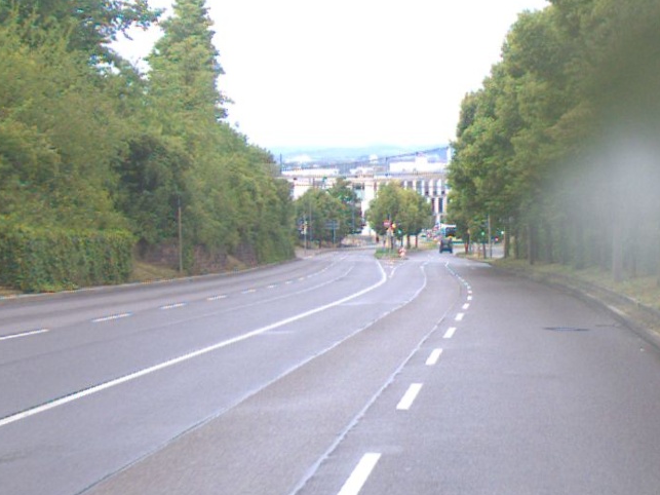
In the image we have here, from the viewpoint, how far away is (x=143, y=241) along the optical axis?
201 ft

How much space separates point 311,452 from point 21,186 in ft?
104

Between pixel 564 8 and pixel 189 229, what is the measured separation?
20.0 metres

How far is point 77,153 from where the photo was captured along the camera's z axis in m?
47.7

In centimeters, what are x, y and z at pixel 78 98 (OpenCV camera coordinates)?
(-741, -424, 5068)

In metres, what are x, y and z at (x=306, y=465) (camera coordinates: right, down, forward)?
(-0.15, 1.40, 11.27)

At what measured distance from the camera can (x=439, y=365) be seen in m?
20.1

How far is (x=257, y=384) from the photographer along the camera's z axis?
17681 millimetres

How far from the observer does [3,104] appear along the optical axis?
45.7m

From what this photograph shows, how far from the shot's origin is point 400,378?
18443mm

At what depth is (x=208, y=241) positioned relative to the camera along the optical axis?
69.5 metres

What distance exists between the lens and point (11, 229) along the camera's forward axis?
131 feet

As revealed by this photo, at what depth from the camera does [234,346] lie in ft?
76.6

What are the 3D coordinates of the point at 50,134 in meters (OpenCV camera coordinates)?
(-7.47, -2.92, 46.12)

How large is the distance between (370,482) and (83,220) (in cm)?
3627
